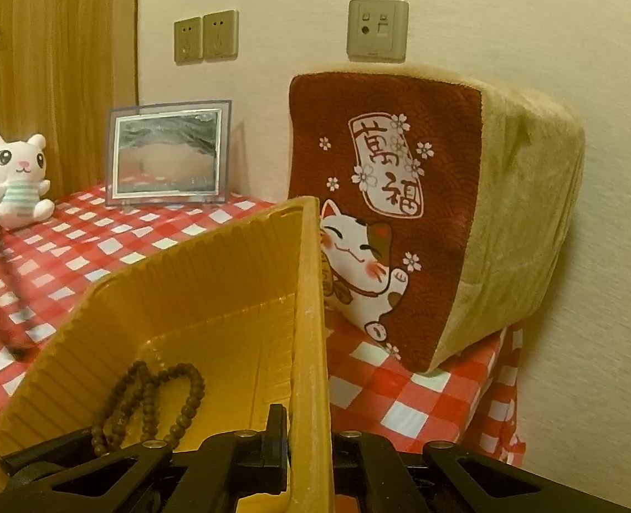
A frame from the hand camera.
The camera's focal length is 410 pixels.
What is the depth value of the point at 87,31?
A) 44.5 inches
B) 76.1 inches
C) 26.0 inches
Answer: C) 26.0 inches
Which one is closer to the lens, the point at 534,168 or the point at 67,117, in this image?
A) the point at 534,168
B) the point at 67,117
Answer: A) the point at 534,168
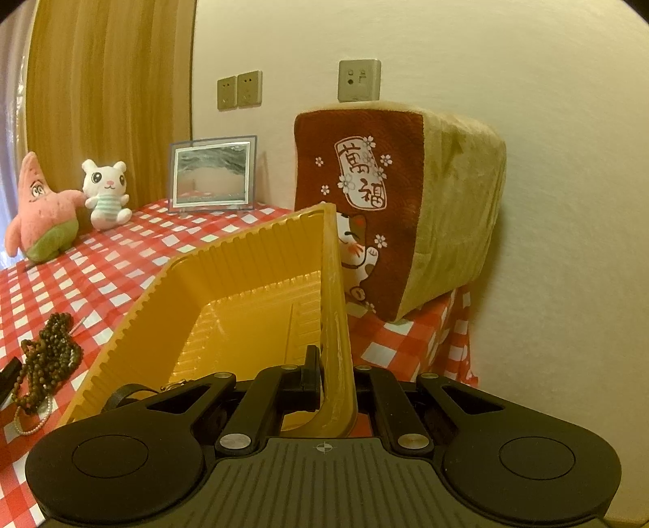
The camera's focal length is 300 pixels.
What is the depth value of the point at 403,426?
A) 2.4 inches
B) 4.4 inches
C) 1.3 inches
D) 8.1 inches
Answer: A) 2.4 inches
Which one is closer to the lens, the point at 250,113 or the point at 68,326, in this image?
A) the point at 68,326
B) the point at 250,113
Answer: A) the point at 68,326
